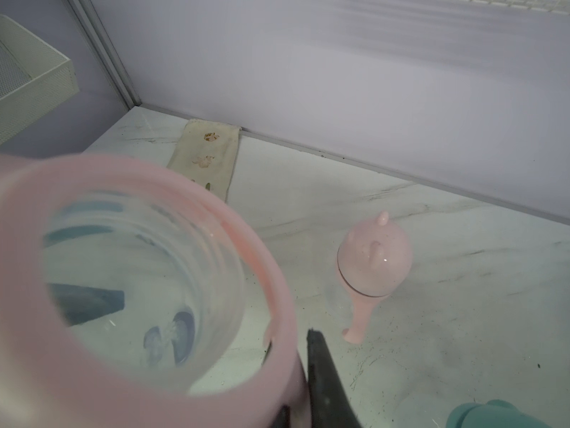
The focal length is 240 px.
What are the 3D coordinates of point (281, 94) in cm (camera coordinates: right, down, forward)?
(-0.6, -22.6, 48.2)

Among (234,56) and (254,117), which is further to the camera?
(254,117)

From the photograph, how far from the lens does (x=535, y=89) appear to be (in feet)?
1.065

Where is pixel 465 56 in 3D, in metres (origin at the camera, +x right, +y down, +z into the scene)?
(0.259, -0.210, 0.328)

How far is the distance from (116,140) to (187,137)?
6.27 inches

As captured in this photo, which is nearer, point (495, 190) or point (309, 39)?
point (309, 39)

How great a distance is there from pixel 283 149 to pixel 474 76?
0.348 m

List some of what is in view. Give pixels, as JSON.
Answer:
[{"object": "pink two-handled ring", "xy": [271, 282]}]

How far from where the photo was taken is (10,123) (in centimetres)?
34.1

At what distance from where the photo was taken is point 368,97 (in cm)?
42.0

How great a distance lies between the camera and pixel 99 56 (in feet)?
1.813

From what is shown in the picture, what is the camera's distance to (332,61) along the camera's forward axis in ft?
1.312

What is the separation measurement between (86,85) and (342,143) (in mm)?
579

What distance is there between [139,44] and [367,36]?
47.6 centimetres

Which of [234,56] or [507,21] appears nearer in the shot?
[507,21]

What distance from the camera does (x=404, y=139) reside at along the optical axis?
45.5cm

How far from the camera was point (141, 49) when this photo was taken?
0.527 metres

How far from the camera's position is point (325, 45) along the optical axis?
0.385m
